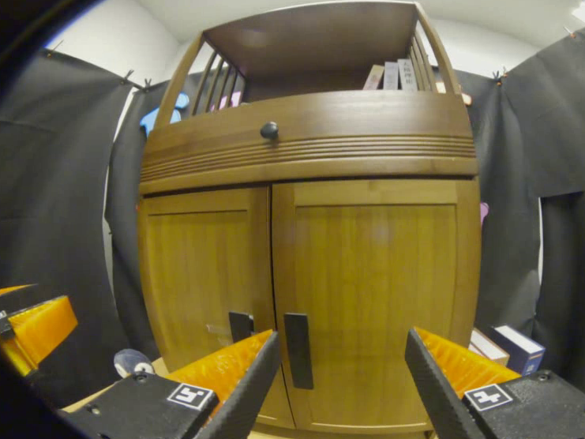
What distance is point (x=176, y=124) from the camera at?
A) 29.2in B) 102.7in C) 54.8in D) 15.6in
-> D) 15.6in
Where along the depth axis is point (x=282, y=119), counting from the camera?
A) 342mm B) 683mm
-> A) 342mm
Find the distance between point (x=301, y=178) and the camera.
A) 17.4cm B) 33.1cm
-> B) 33.1cm
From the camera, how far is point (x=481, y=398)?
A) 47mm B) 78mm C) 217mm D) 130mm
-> A) 47mm
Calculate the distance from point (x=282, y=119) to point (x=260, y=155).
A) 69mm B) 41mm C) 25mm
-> A) 69mm
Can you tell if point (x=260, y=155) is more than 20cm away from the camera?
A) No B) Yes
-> B) Yes
